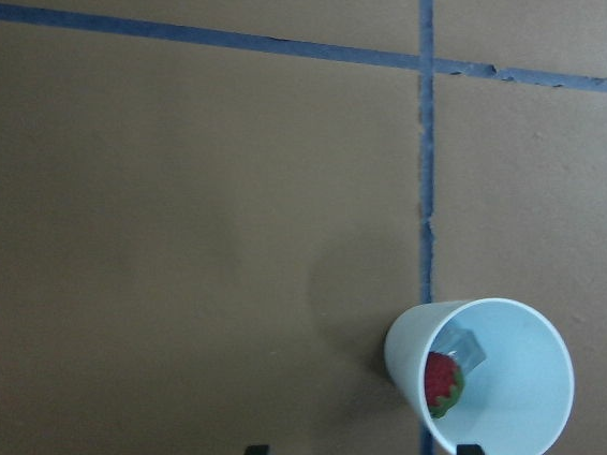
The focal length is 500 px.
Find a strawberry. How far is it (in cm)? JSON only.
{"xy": [443, 379], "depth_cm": 30.5}
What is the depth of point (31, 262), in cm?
29.7
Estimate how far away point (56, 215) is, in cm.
30.2
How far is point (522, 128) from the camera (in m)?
0.354
